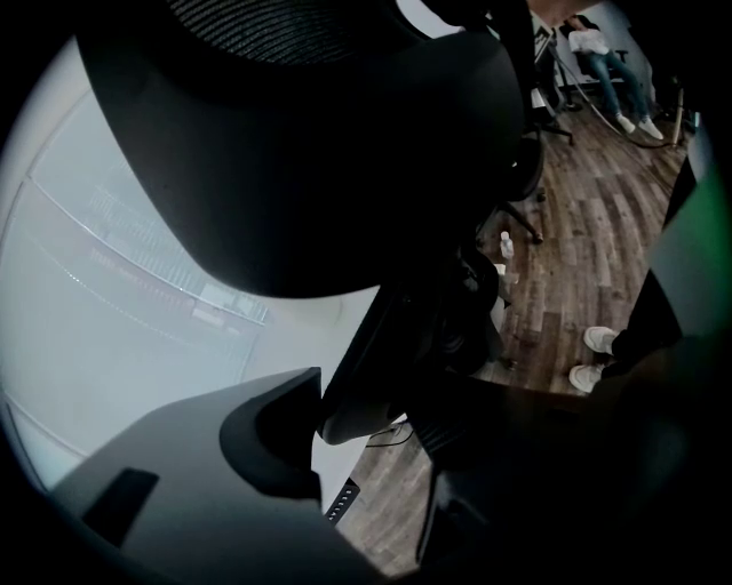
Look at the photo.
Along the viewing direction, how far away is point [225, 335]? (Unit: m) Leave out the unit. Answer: 0.530
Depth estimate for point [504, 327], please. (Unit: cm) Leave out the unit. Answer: 78.9
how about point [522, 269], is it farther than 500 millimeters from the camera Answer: yep
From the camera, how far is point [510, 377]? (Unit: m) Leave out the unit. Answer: 0.675
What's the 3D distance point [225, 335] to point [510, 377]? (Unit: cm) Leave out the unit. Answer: 130.6
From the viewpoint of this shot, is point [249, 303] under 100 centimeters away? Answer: yep
